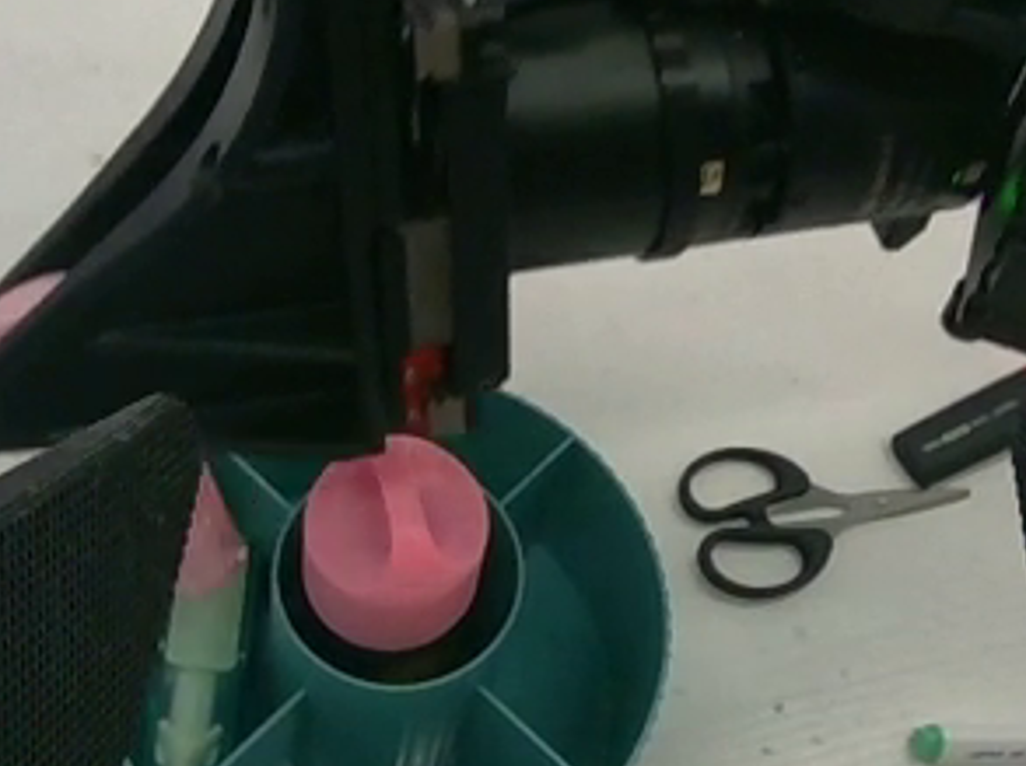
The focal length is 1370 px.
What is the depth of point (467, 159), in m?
0.225
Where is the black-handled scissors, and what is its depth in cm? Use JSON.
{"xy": [796, 515], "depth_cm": 50.7}
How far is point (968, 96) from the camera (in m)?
0.264
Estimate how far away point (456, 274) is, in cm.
23.6
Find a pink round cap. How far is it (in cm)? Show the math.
Position in the image: (400, 515)
Edges: (302, 543), (484, 543)
Size in pixels = 484 - 302 = 182 px
True size ~ 4.0 cm
Distance = focal length * true size / size in pixels = 1370 * 4.0 / 182 = 30.1 cm
